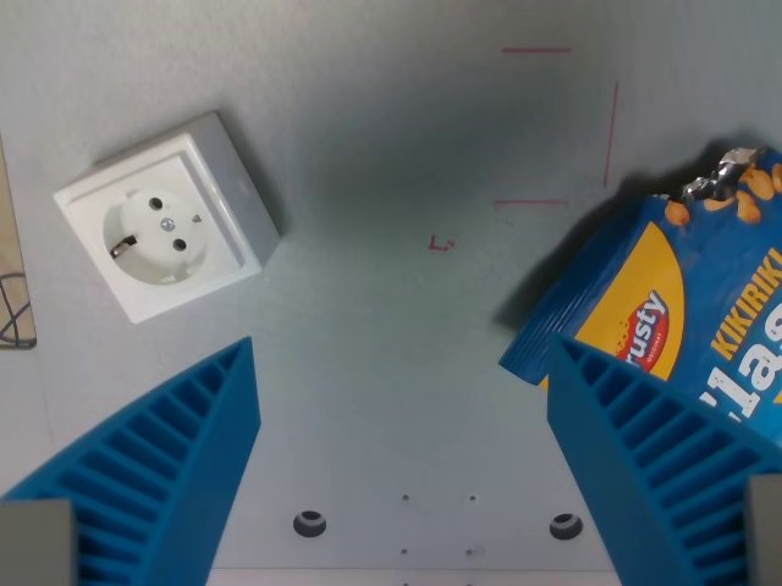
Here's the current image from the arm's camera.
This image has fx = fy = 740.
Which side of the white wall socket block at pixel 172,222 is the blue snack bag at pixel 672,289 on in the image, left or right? Right.
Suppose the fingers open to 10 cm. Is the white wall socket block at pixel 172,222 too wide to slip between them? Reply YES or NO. NO.
